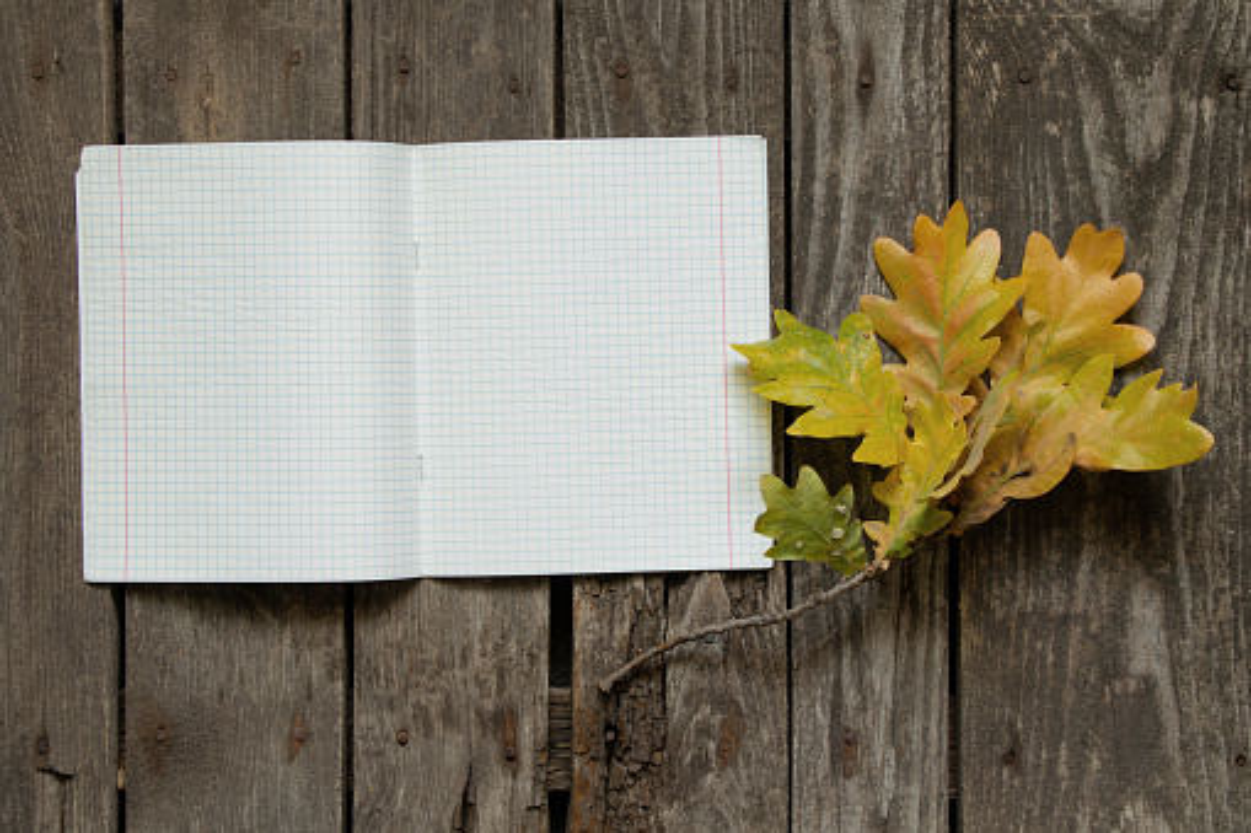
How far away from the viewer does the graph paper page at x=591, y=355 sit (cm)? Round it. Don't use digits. Fifty-eight centimetres
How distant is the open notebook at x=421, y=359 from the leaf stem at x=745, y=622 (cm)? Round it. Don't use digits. Twenty centimetres
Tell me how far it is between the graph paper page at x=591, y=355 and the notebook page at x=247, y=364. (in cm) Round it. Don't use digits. Sixteen centimetres
